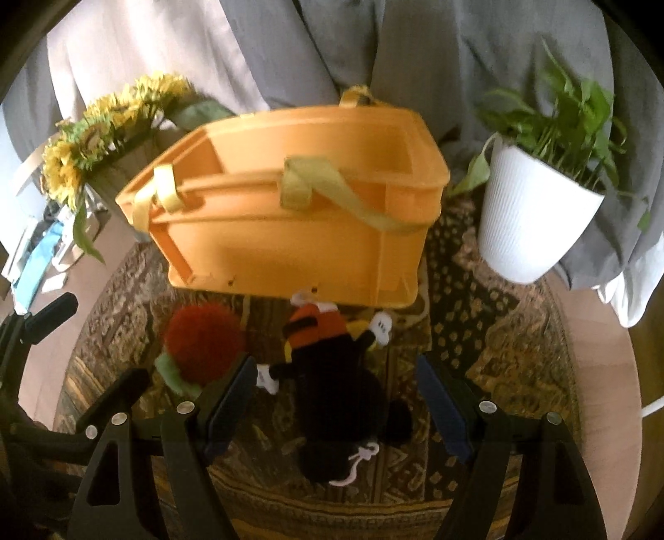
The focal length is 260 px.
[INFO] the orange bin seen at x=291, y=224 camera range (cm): 18.6
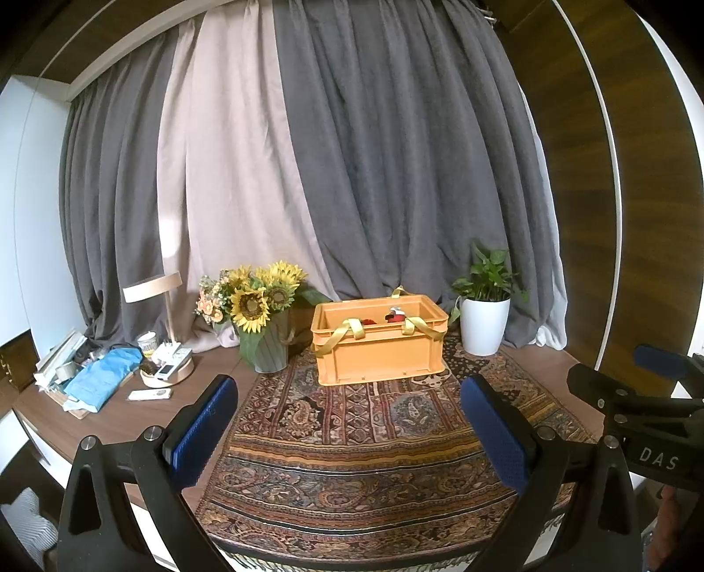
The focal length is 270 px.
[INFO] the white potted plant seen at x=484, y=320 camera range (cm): 60.7
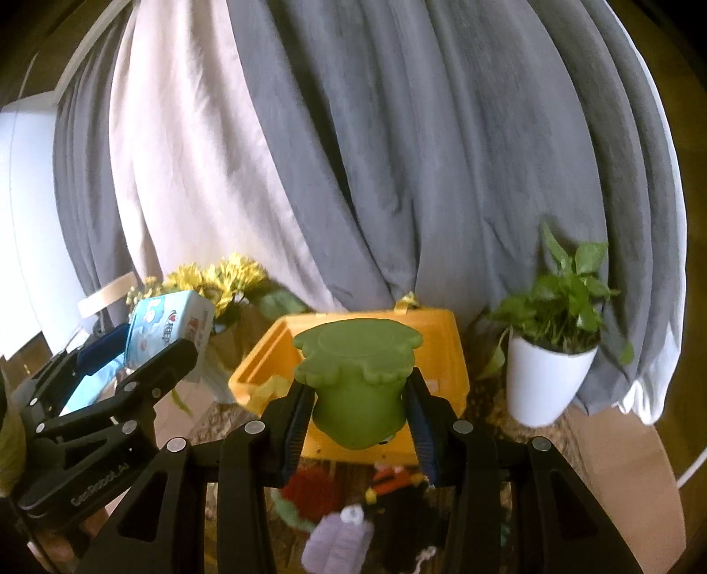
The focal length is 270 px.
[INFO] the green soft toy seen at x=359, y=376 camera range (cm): 10.1
